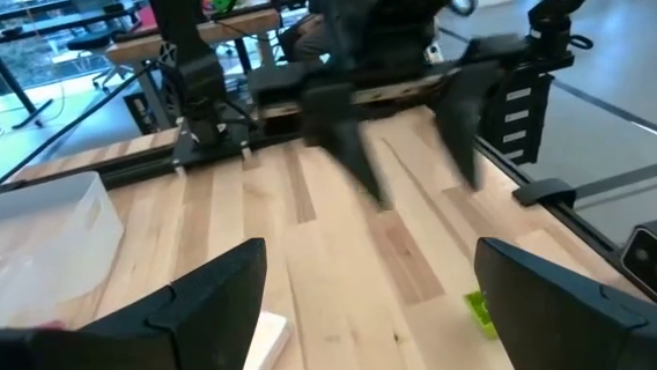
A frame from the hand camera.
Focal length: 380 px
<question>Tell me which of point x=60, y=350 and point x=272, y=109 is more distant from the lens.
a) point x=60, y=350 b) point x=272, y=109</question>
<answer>b</answer>
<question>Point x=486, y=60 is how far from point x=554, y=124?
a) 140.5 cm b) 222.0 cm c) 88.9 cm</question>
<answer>b</answer>
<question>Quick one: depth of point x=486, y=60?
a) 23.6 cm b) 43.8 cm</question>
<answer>a</answer>
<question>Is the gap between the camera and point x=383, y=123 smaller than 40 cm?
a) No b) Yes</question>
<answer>a</answer>
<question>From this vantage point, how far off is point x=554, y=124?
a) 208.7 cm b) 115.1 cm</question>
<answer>a</answer>
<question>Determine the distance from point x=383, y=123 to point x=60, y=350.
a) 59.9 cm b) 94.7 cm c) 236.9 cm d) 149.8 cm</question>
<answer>a</answer>
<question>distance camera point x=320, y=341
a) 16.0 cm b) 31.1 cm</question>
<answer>b</answer>
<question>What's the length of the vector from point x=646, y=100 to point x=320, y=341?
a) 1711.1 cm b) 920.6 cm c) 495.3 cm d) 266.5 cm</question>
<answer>d</answer>
